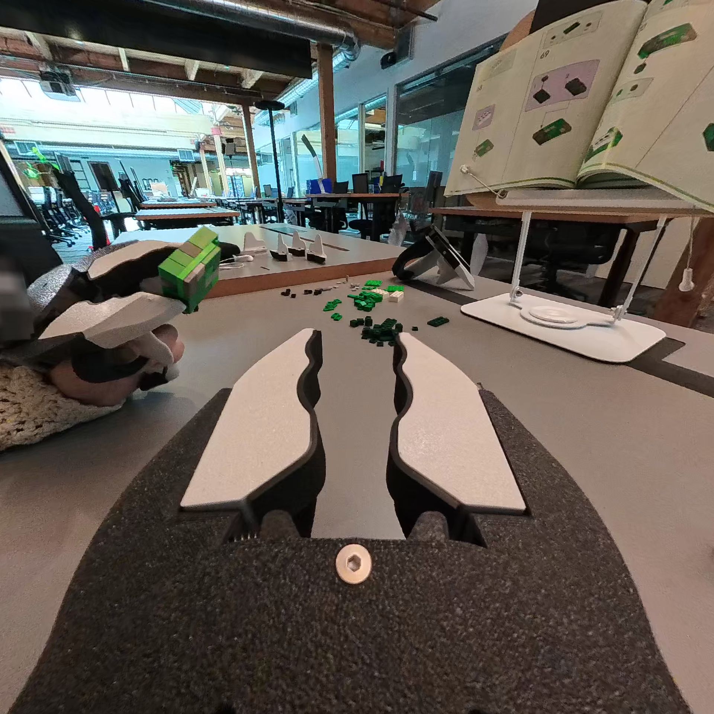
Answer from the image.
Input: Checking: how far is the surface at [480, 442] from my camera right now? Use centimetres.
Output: 7.6 cm
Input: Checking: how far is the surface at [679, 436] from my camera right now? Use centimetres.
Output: 23.5 cm
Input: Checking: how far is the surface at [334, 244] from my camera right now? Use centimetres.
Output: 94.5 cm
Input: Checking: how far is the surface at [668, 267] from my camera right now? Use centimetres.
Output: 273.5 cm
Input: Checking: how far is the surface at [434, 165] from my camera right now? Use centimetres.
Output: 490.4 cm
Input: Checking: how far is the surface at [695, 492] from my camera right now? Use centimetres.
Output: 19.0 cm
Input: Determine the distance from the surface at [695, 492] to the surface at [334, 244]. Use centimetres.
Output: 92.0 cm
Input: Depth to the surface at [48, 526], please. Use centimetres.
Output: 17.5 cm
